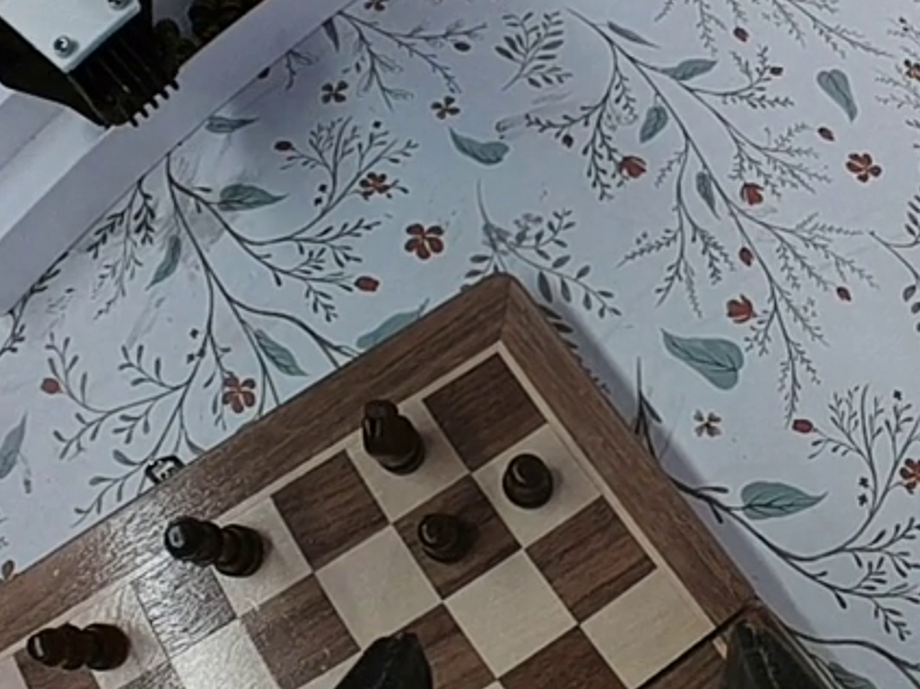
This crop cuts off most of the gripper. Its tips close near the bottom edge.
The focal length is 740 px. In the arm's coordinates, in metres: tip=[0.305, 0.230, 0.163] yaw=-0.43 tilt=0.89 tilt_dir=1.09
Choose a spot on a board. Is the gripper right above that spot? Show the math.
Board: at (575, 598)
Where the gripper would land: (547, 642)
Error right in the image ≈ 0.009 m
Error up in the image ≈ 0.014 m
Image right, in the arm's axes = (cos(yaw), sin(yaw)) = (cos(-0.43), sin(-0.43)) = (0.909, -0.417)
Image up, in the arm's axes = (-sin(yaw), cos(yaw)) = (0.417, 0.909)
Move = error right · image right + error up · image up = 0.009 · (0.909, -0.417) + 0.014 · (0.417, 0.909) = (0.014, 0.009) m
Target = tip + move = (0.305, 0.230) + (0.014, 0.009) = (0.319, 0.239) m
Length of the move = √(0.014² + 0.009²) = 0.017 m
Lined up (within 0.02 m)? 0.017 < 0.02, so yes
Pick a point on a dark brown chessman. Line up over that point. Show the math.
Dark brown chessman: at (392, 440)
Where the gripper would land: (547, 642)
Error right in the image ≈ -0.046 m
Error up in the image ≈ 0.060 m
Image right, in the arm's axes = (cos(yaw), sin(yaw)) = (cos(-0.43), sin(-0.43)) = (0.909, -0.417)
Image up, in the arm's axes = (-sin(yaw), cos(yaw)) = (0.417, 0.909)
Move = error right · image right + error up · image up = -0.046 · (0.909, -0.417) + 0.060 · (0.417, 0.909) = (-0.017, 0.074) m
Target = tip + move = (0.305, 0.230) + (-0.017, 0.074) = (0.288, 0.304) m
Length of the move = √((-0.017)² + 0.074²) = 0.076 m
Already lined up (within 0.02 m)? 0.076 ≥ 0.02, so no
